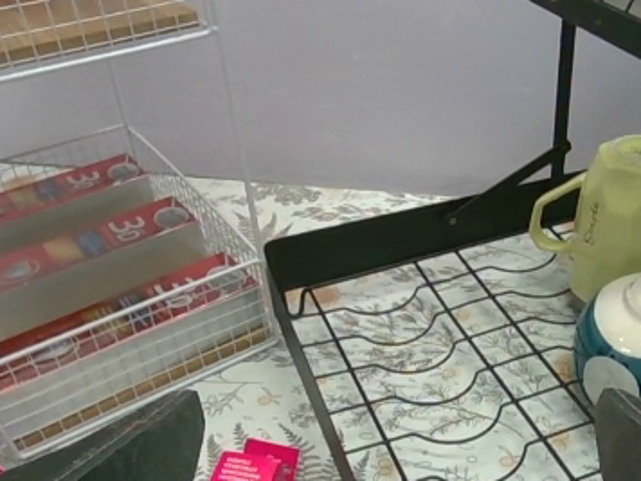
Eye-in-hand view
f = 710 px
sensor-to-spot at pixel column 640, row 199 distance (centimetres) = 45
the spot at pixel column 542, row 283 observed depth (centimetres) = 57
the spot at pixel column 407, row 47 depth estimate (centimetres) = 67
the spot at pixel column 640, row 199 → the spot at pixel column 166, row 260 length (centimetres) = 38
